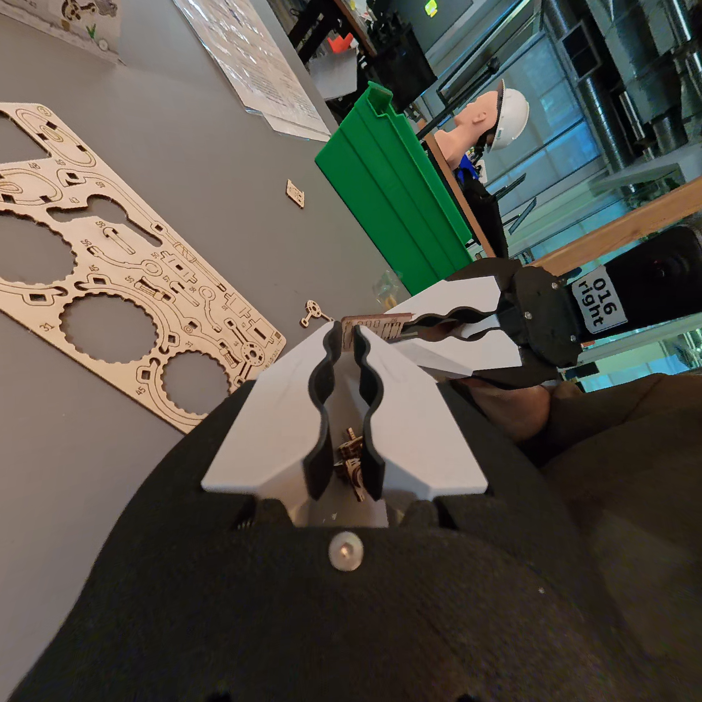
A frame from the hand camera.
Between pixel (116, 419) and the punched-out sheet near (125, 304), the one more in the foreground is pixel (116, 419).
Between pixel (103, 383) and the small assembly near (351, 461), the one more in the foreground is pixel (103, 383).
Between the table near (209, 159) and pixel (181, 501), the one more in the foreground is pixel (181, 501).
